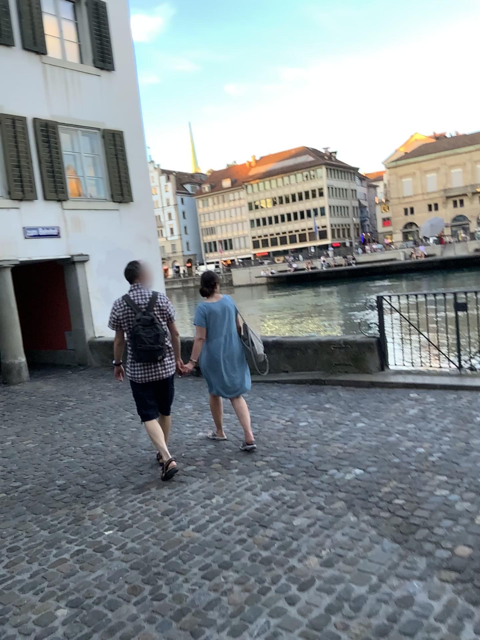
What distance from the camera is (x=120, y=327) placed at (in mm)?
4125

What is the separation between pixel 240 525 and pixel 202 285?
2.17 meters

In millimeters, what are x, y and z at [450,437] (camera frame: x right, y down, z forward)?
(1751, 1033, 4426)

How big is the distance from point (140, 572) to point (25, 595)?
56 centimetres

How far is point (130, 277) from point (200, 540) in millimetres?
2029

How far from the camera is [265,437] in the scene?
4891mm

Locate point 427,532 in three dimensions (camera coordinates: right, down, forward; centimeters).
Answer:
(102, 118, 288)

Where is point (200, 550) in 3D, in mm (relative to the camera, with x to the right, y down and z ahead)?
(-214, 1305, 2938)

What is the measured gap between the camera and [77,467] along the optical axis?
4.49 m

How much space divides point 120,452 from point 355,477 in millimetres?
2166

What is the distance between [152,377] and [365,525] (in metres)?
1.92

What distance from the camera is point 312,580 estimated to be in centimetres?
254

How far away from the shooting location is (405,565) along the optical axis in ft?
8.48

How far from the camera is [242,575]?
104 inches

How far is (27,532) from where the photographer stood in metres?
3.37

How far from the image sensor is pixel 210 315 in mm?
4664

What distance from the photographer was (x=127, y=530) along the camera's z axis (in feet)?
10.8
